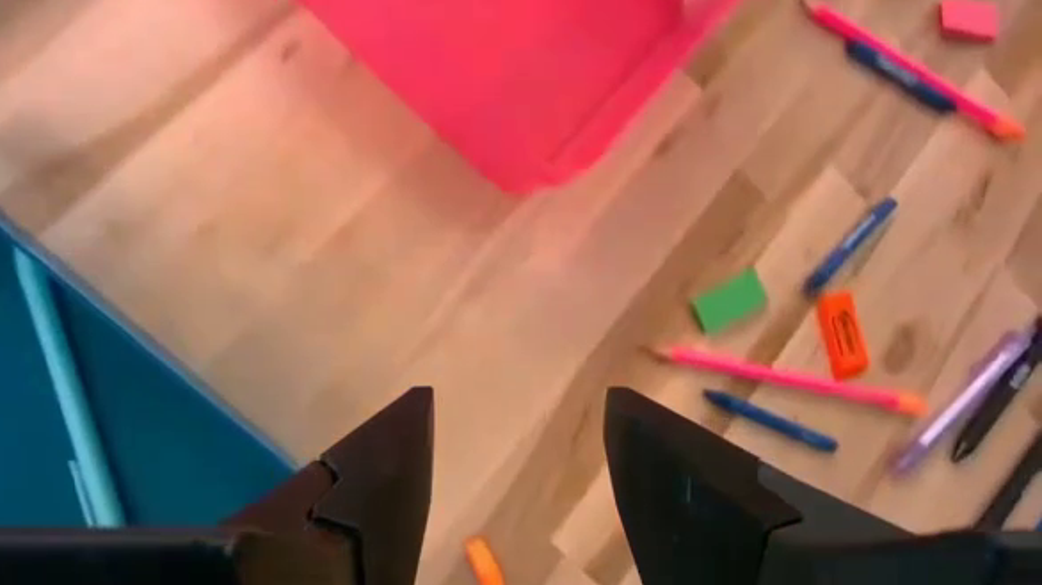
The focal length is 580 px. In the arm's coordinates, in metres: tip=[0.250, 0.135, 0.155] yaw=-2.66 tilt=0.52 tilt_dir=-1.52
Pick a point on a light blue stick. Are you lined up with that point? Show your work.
Light blue stick: pixel (68, 400)
Going straight down, the gripper lands at: (417, 399)
Error right in the picture ≈ -0.144 m
Error up in the picture ≈ 0.000 m
Picture right, in the arm's axes = (cos(yaw), sin(yaw)) = (cos(-2.66), sin(-2.66)) = (-0.886, -0.463)
Picture up, in the arm's axes = (-sin(yaw), cos(yaw)) = (0.463, -0.886)
Move = error right × picture right + error up × picture up = -0.144 × (-0.886, -0.463) + 0.000 × (0.463, -0.886) = (0.128, 0.067) m
Goal = tip + move = (0.250, 0.135) + (0.128, 0.067) = (0.378, 0.202) m
Length of the move = √(0.128² + 0.067²) = 0.144 m
Lined up (within 0.02 m)? 0.144 ≥ 0.02, so no
